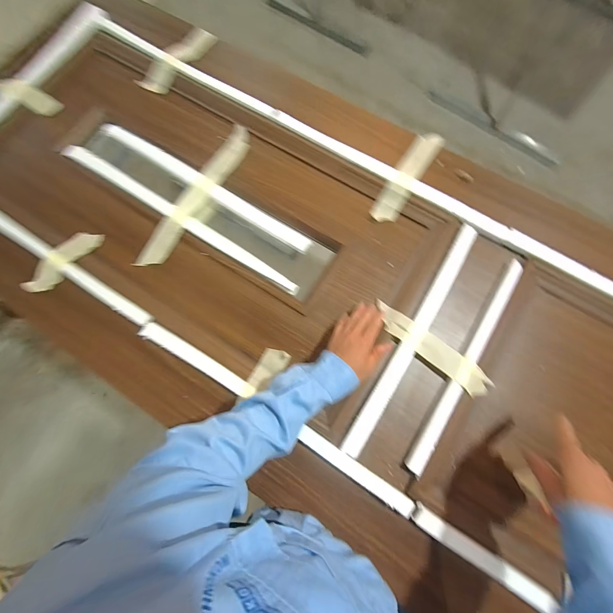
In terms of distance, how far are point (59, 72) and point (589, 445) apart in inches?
56.51

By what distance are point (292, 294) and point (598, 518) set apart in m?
0.538

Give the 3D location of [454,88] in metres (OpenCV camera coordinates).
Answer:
(0.940, -1.388, 1.864)

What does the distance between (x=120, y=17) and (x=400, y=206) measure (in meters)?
0.890

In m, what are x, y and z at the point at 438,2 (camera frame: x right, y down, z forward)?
(0.893, -2.052, 1.978)

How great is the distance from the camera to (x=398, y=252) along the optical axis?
2.024 ft

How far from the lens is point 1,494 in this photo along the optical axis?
1.484m

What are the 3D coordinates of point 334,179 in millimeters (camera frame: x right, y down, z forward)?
(63, -286, 657)

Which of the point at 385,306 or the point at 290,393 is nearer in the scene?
the point at 290,393

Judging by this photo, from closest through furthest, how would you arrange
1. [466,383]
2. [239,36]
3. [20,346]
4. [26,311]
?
[466,383] → [26,311] → [20,346] → [239,36]

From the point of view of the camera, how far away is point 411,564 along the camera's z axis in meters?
0.484

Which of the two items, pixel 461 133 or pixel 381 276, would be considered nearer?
pixel 381 276

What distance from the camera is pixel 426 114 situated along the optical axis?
161.5 cm

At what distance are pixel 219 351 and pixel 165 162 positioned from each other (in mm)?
472

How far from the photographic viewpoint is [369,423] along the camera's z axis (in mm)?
531

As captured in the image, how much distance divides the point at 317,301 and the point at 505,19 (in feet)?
7.861

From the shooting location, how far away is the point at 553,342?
1.896 feet

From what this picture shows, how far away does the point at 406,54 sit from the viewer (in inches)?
73.04

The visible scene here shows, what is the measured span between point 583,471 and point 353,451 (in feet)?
1.032

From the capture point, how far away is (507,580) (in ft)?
1.515

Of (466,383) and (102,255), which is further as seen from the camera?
(102,255)

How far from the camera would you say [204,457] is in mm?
366

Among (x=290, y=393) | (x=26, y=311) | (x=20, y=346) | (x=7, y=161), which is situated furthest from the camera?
(x=20, y=346)
